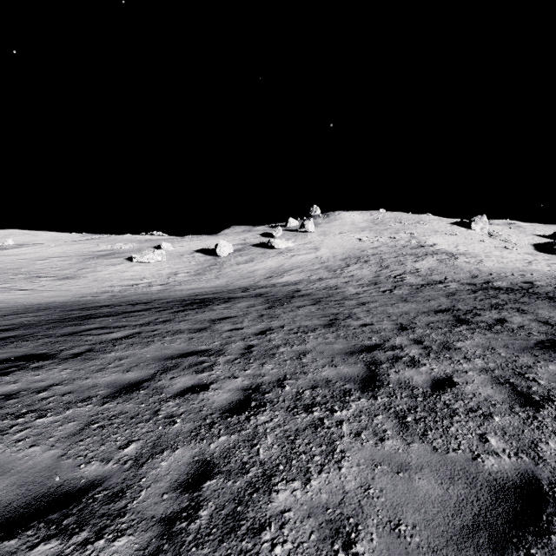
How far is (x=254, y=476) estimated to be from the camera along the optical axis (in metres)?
2.72

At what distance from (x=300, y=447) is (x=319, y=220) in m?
67.9

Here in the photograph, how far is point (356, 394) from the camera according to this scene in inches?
169

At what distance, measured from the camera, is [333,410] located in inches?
152

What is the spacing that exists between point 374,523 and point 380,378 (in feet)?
9.31

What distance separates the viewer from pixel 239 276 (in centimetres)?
2712

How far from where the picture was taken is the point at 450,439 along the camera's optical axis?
319 cm

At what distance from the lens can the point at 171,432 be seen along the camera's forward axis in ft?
11.4

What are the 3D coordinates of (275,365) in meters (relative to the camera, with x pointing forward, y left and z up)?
(5.62, 0.04, -1.77)

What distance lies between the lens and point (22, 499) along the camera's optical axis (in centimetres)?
252

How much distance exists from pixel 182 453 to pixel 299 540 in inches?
61.7

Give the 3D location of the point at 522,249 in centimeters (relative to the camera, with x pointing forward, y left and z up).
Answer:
(4341, -3818, 441)

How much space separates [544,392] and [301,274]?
22.0m

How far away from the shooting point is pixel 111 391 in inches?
184

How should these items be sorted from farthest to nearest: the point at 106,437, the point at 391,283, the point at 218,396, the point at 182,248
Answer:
the point at 182,248 > the point at 391,283 > the point at 218,396 > the point at 106,437

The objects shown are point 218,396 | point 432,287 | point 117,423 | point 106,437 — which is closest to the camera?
point 106,437

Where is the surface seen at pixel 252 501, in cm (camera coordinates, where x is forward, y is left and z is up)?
(244, 22, -196)

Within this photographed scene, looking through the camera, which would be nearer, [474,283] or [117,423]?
[117,423]

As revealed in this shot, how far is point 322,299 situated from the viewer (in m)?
14.3

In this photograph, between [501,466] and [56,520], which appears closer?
[56,520]

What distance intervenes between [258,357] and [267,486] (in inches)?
140

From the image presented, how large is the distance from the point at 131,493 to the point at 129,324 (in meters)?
8.63
